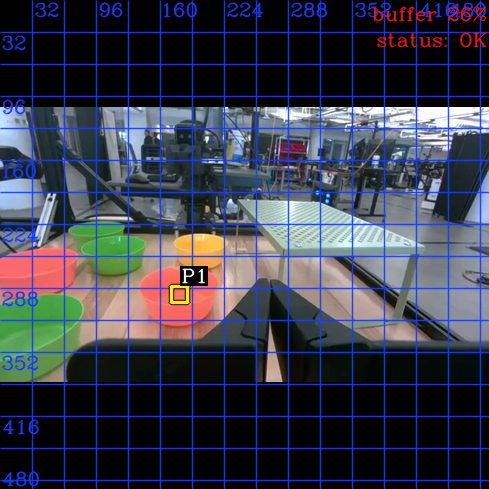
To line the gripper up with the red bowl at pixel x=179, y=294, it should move 126 millimeters to the left and 174 millimeters down.
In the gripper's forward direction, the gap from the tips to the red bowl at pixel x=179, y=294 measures 280 millimeters.
